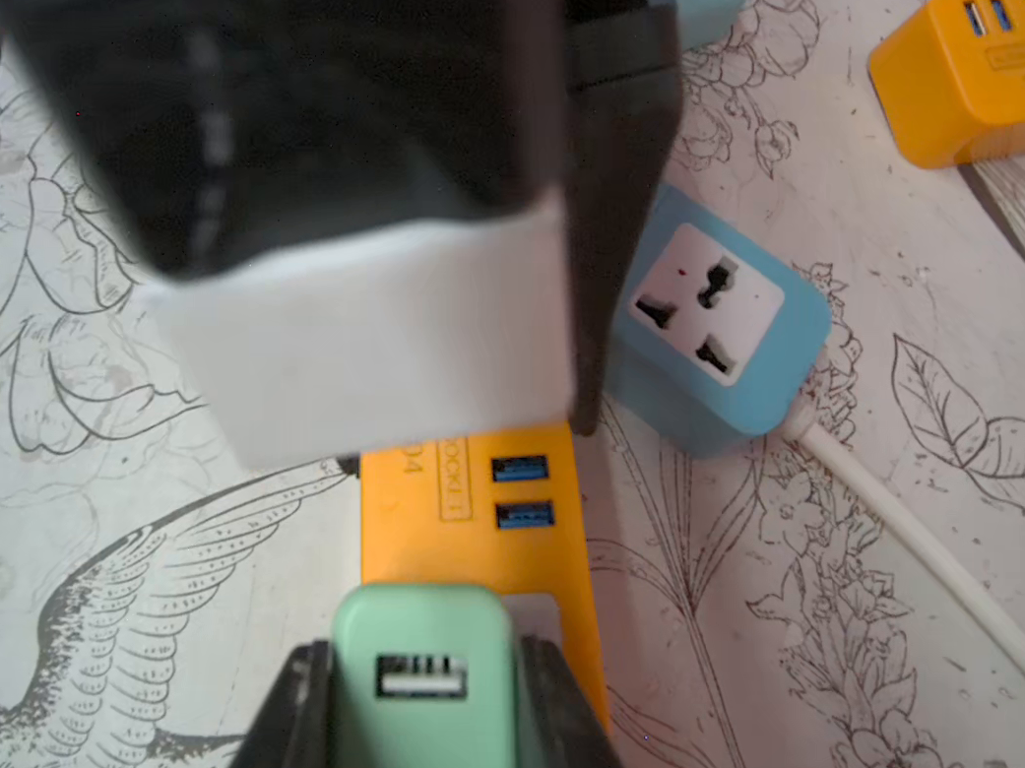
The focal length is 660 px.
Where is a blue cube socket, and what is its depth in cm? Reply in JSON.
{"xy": [724, 324], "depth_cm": 18.2}
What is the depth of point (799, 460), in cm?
20.0
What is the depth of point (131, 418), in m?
0.193
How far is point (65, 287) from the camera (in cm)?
20.6
